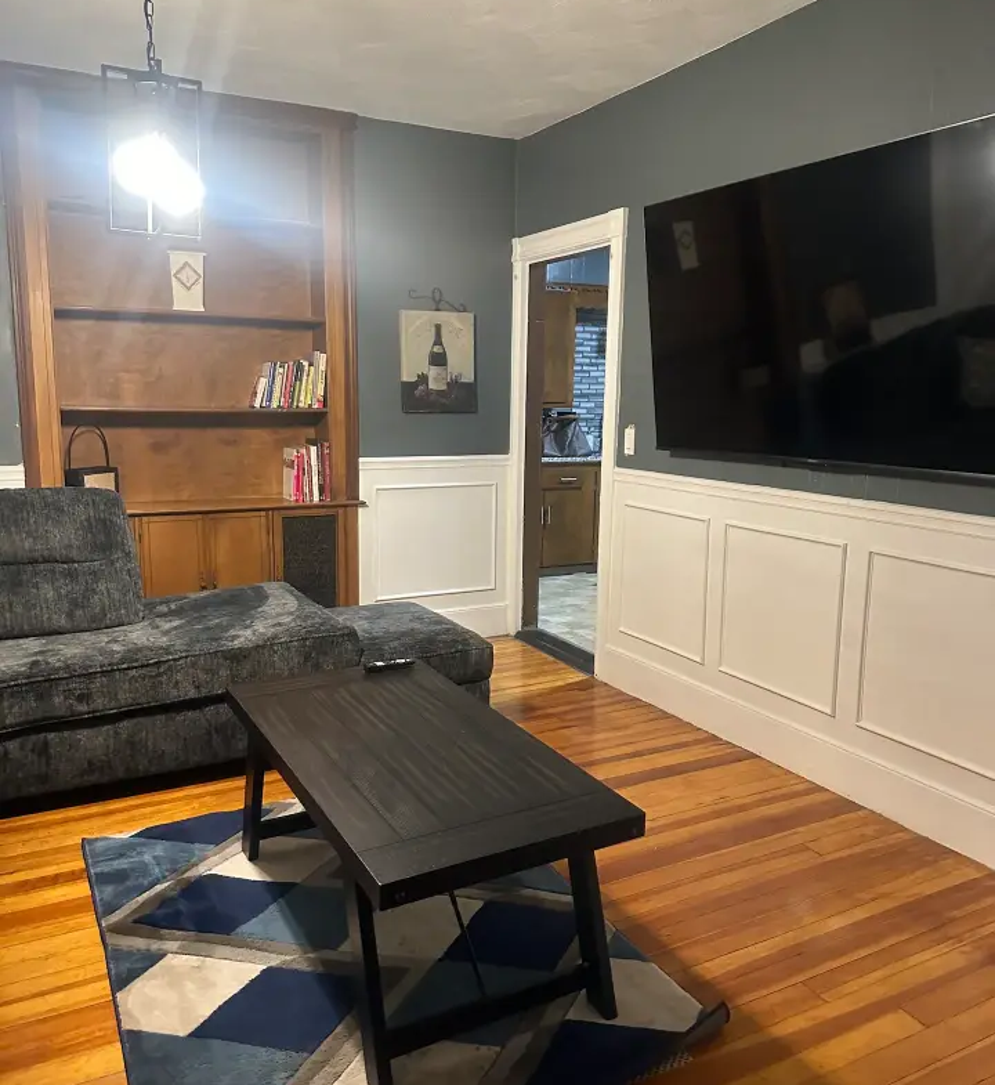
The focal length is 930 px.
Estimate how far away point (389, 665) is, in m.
2.555
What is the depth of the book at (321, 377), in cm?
436.7
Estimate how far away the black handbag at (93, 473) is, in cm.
394.5
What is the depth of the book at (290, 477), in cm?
444.9
